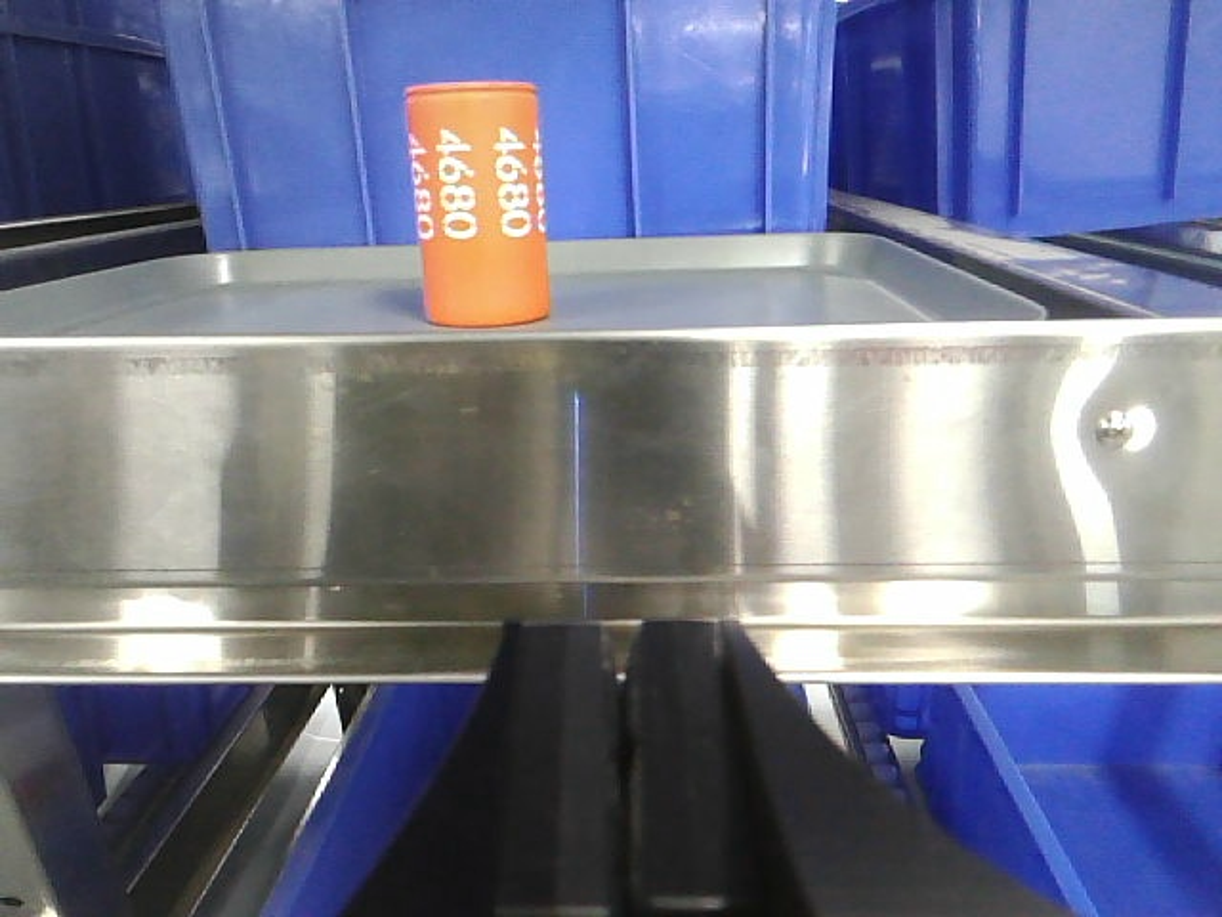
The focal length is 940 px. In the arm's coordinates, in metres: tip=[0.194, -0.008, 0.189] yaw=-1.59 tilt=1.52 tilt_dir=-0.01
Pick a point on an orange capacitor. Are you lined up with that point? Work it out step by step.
Orange capacitor: at (480, 203)
Where the gripper would land if lowered straight down: (612, 661)
Gap right in the picture ~ -0.043 m
Gap up in the picture ~ 0.230 m
Picture right, in the arm's axes = (cos(yaw), sin(yaw)) = (cos(-1.59), sin(-1.59)) = (-0.019, -1.000)
Picture up, in the arm's axes = (-sin(yaw), cos(yaw)) = (1.000, -0.019)
Move = gap right * picture right + gap up * picture up = -0.043 * (-0.019, -1.000) + 0.230 * (1.000, -0.019) = (0.231, 0.039) m
Goal = tip + move = (0.194, -0.008) + (0.231, 0.039) = (0.425, 0.031) m
Length of the move = sqrt(0.231**2 + 0.039**2) = 0.234 m
Lined up (within 0.02 m)? 0.234 >= 0.02, so no
